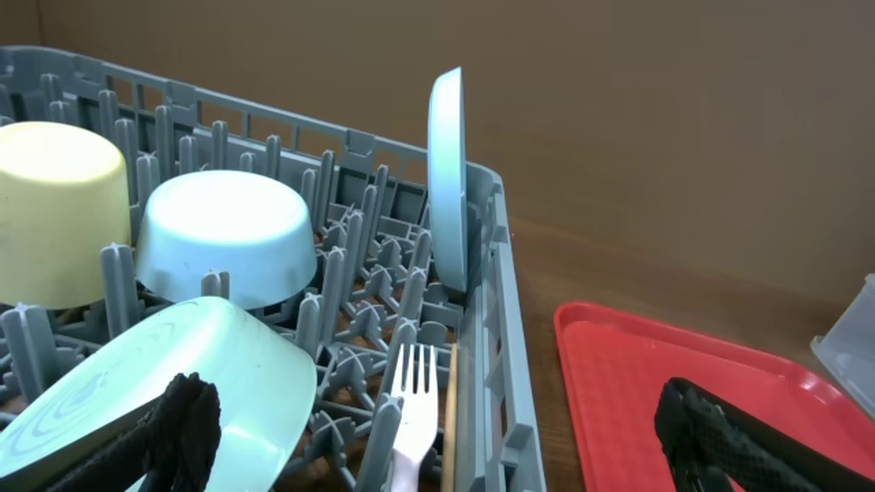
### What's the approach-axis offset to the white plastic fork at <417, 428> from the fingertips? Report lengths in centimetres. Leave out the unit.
8.3

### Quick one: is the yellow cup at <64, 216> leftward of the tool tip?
yep

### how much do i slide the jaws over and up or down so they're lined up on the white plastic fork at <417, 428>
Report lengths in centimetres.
left by 0.9 and down by 10.1

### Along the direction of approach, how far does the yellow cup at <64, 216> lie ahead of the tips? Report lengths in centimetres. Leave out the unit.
13.5

